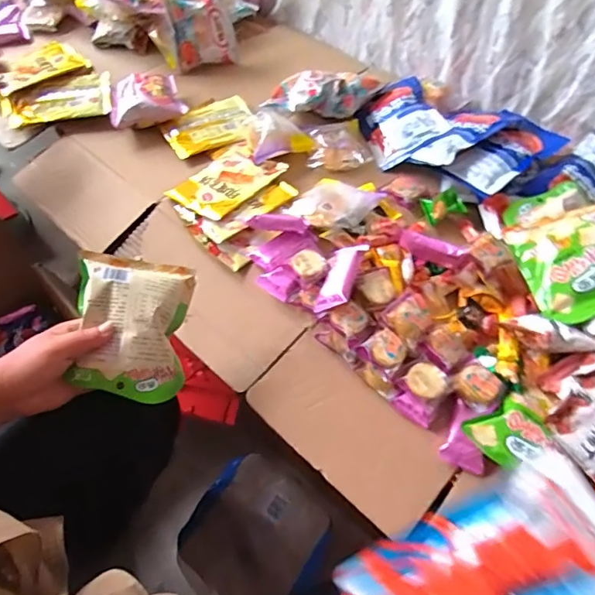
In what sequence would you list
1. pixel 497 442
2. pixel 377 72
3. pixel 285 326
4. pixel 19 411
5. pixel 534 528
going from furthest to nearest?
pixel 377 72 > pixel 285 326 > pixel 497 442 > pixel 19 411 > pixel 534 528

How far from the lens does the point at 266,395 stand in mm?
571

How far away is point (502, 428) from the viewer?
53.3cm

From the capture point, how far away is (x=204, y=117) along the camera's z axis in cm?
78.4

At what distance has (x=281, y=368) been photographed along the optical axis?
0.585 metres

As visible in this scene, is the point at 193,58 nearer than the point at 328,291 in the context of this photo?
No

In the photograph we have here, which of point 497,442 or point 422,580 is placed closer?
point 422,580

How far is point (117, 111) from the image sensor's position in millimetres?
739

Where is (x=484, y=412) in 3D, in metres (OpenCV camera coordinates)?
(0.199, 0.123, 0.553)

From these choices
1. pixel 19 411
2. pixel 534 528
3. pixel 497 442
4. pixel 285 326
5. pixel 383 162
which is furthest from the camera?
pixel 383 162

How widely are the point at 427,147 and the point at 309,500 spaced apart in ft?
1.915

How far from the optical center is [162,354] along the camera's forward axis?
507 millimetres

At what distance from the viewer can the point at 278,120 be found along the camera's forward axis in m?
0.749

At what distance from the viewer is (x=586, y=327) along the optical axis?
58.3 cm

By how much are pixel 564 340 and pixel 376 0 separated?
65.3 cm

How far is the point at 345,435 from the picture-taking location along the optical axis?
555mm

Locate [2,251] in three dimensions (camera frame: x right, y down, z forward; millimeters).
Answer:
(-534, -83, 851)

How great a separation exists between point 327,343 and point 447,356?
135 mm

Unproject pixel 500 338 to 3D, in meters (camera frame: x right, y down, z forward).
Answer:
(0.248, 0.049, 0.631)

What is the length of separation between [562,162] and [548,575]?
0.564 m

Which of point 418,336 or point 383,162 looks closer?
point 418,336

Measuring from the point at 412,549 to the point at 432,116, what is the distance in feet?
2.001

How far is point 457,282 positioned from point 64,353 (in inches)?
18.90
